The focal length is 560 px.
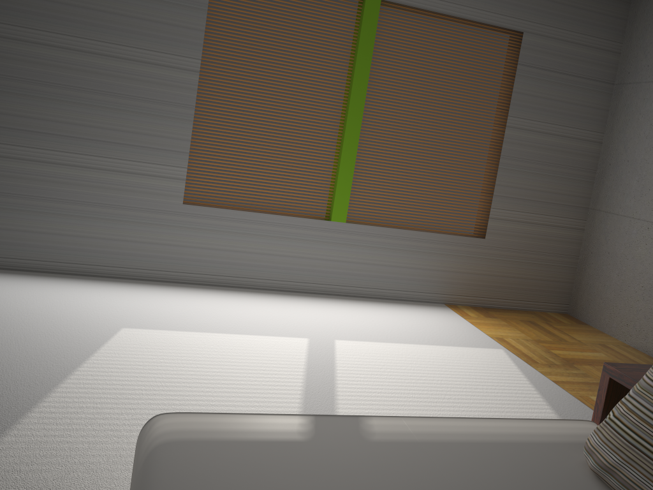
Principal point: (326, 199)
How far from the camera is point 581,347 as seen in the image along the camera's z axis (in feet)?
15.2

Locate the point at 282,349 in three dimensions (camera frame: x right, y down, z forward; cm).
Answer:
(-28, 96, 361)

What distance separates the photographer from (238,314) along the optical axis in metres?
4.13

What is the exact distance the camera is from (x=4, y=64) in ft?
13.6

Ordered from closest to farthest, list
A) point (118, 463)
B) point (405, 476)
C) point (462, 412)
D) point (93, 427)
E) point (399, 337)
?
point (405, 476) < point (118, 463) < point (93, 427) < point (462, 412) < point (399, 337)

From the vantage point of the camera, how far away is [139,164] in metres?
4.47

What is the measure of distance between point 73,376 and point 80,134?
2.14 m

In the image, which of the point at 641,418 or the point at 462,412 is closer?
the point at 641,418

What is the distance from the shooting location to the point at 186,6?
439 cm

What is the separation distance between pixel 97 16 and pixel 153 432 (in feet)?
11.8

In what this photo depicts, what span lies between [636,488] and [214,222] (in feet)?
12.1

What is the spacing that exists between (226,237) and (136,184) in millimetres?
844

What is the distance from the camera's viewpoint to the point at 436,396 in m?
3.26

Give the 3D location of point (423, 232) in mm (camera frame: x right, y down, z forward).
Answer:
(887, 300, 5174)

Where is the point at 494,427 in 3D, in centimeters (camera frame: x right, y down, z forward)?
(55, 74, 185)

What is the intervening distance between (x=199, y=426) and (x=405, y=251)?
3.74 metres

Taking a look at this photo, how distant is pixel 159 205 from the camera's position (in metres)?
4.55

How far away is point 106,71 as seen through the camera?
4.31 metres

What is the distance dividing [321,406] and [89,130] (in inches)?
110

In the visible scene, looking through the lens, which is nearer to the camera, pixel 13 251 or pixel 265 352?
pixel 265 352

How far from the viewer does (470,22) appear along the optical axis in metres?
5.08

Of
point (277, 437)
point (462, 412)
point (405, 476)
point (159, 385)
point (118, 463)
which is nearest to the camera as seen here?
point (405, 476)
